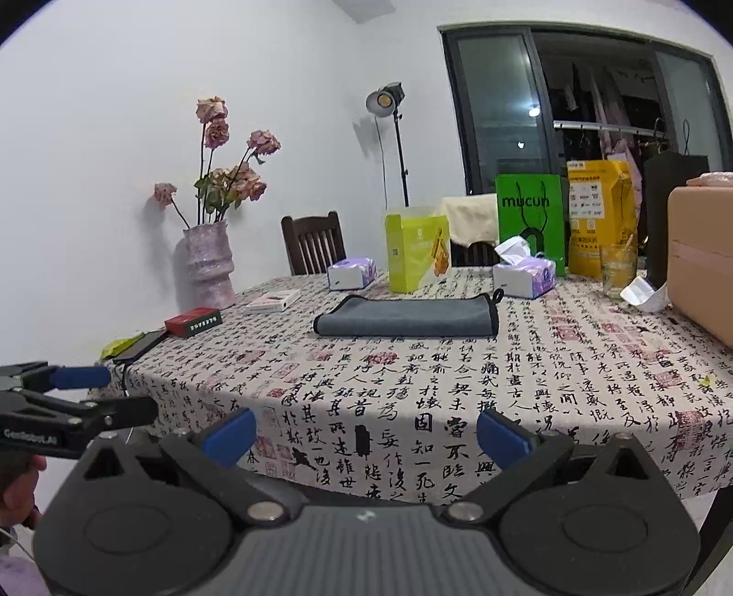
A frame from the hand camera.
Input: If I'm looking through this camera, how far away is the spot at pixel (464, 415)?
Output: about 11.9 inches
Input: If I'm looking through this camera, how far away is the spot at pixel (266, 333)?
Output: about 24.1 inches
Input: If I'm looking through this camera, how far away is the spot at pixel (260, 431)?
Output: about 16.0 inches
